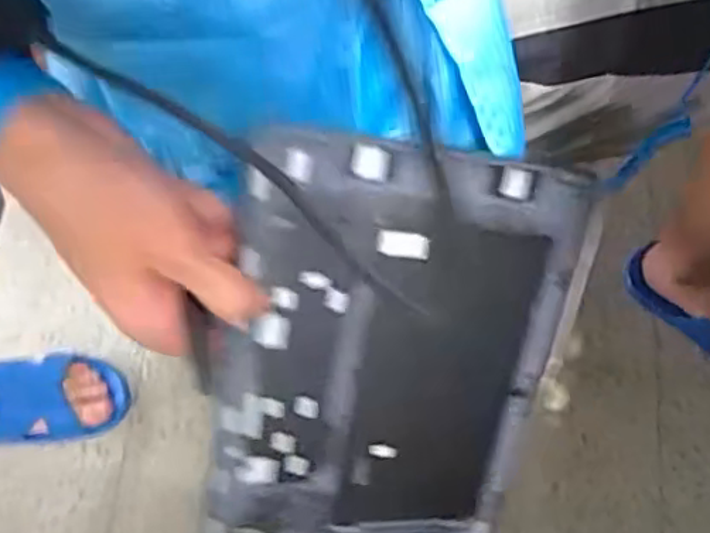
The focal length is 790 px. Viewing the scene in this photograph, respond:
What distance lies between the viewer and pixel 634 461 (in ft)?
2.695

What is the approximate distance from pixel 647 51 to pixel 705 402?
56.0cm

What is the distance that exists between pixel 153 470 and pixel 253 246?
2.026 feet

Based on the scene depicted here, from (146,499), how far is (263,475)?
1.754ft

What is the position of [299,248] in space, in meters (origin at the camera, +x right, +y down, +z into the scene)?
(-0.024, -0.008, 0.360)

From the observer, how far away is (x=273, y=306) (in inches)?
14.45

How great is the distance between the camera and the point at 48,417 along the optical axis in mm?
906

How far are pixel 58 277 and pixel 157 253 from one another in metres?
0.776

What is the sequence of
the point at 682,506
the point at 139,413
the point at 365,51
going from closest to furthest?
the point at 365,51 < the point at 682,506 < the point at 139,413

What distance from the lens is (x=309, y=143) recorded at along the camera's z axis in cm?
34.5

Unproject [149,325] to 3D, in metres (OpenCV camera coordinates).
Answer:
(-0.082, 0.025, 0.333)

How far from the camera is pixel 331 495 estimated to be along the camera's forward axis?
1.368ft

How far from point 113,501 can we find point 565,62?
0.713m

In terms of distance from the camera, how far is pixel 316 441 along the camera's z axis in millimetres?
401

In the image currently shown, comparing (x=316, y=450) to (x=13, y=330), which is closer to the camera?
(x=316, y=450)

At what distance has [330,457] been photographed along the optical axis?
0.407 meters

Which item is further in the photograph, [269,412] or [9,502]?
[9,502]

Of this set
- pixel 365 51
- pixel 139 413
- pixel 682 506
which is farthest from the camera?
pixel 139 413

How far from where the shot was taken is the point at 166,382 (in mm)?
934

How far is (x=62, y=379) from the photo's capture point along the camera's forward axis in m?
0.930

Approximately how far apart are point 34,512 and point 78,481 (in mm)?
57

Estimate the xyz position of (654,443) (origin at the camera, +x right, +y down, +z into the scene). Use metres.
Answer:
(0.330, 0.196, 0.826)

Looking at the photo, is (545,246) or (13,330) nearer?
(545,246)
